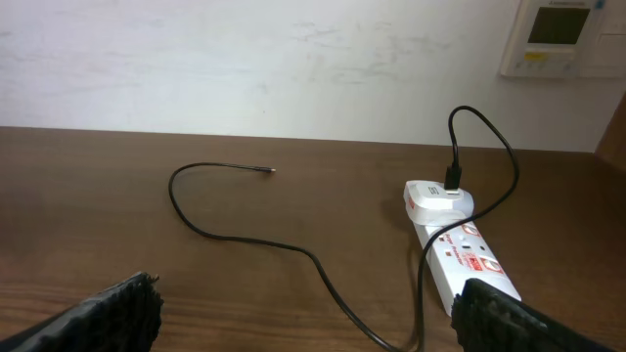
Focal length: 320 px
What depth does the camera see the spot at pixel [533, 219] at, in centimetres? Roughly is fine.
43 centimetres.
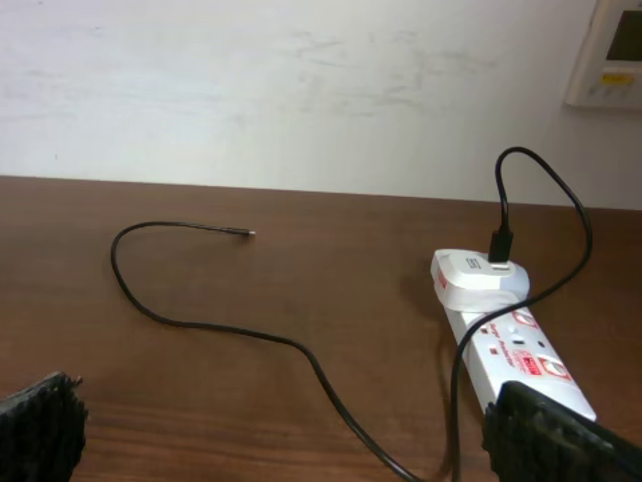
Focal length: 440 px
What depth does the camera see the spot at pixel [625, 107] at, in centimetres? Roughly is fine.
58 centimetres.
